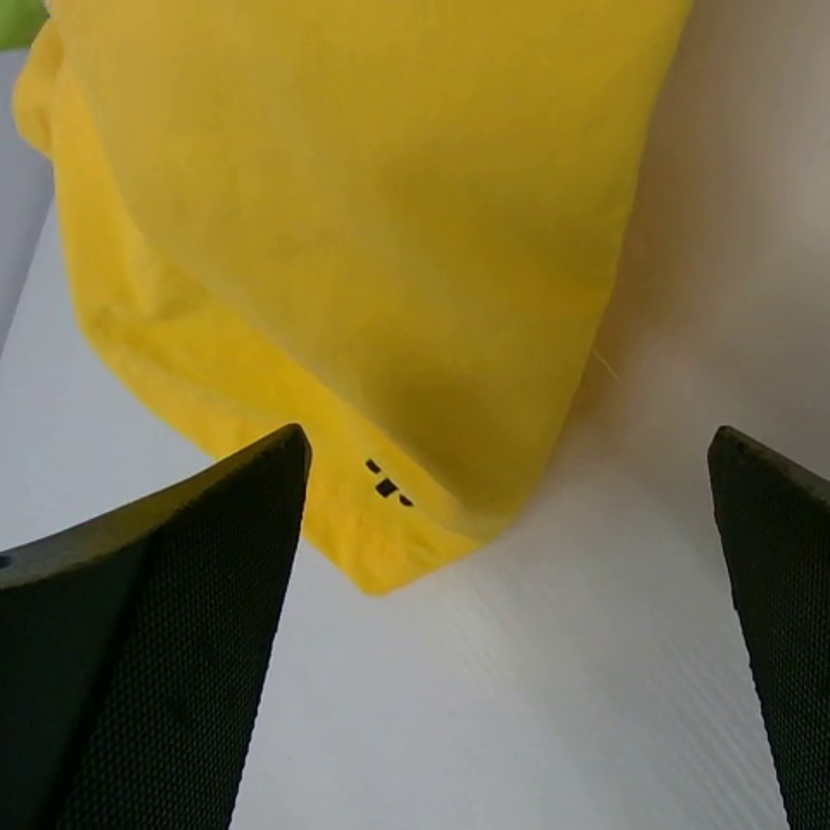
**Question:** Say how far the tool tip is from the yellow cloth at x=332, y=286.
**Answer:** about 6.9 centimeters

